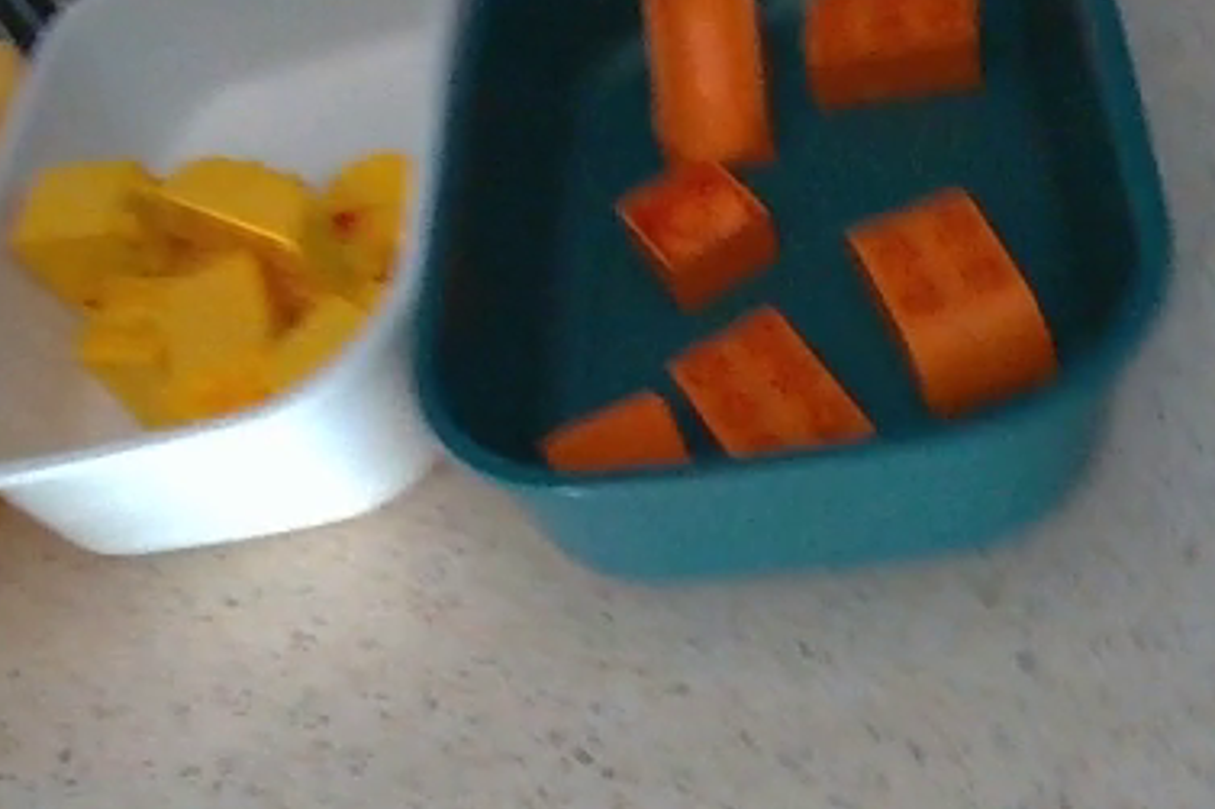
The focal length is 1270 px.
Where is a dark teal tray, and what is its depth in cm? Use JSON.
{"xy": [845, 514], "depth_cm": 26.6}
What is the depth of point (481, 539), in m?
0.35
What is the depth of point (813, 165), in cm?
37.5
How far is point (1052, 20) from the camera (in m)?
0.33
